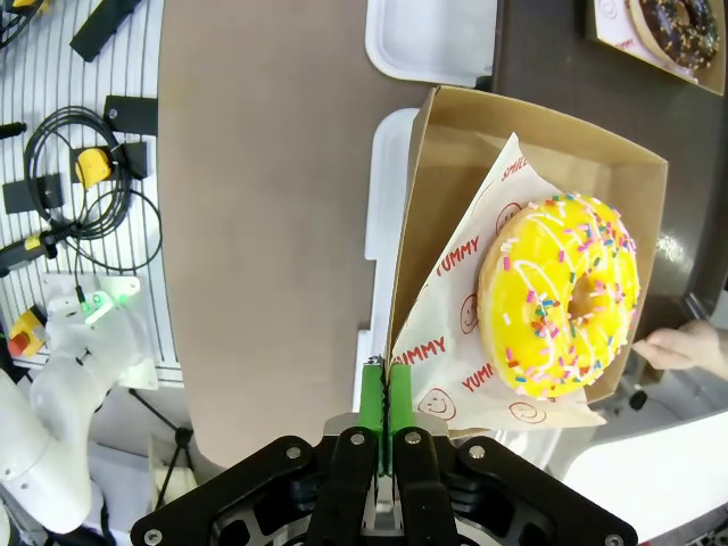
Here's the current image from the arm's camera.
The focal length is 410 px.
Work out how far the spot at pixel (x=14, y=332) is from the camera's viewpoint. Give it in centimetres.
59.5 centimetres or so.
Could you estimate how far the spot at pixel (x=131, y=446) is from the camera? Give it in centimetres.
Looks like 166.8 centimetres.
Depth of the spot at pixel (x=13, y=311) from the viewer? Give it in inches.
Somewhere near 24.9 inches.
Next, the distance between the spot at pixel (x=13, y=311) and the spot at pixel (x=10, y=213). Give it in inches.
About 8.4 inches.
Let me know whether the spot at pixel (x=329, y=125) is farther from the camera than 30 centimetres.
yep
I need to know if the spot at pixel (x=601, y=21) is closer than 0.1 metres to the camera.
nope
